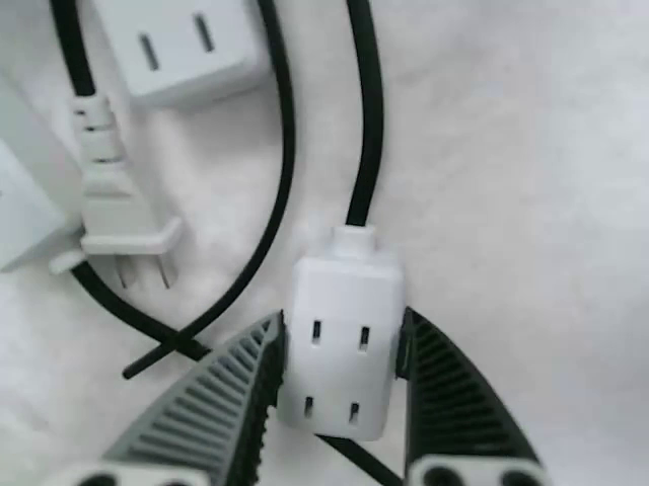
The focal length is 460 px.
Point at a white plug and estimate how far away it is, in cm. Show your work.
Pixel: (346, 318)
Edge pixels: (329, 434), (358, 228)
Size in the image = sqrt((358 - 329)^2 + (434 - 228)^2) = 208 px
Actual size ≈ 5.2 cm
Depth = focal length * actual size / size in the image = 460 * 5.2 / 208 = 11.5 cm
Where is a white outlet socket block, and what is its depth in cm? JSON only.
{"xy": [39, 174], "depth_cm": 10.9}
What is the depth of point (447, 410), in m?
0.089
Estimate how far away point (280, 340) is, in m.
0.111
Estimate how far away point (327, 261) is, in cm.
10.9
